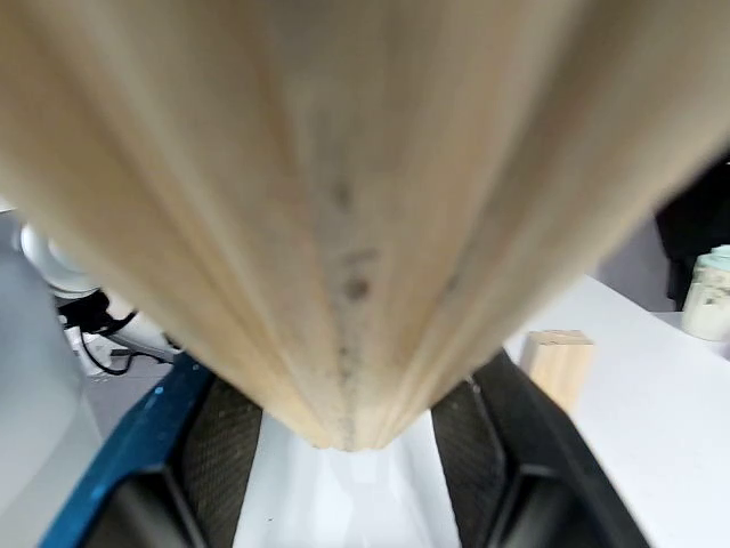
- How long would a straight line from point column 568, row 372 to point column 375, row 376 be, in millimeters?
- 212 mm
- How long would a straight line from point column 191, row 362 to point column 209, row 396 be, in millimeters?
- 7 mm
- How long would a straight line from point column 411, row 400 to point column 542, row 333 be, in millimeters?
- 210 mm
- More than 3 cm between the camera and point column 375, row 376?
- Yes
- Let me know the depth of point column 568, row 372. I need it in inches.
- 8.9 in
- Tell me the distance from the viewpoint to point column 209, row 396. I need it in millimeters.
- 61 mm
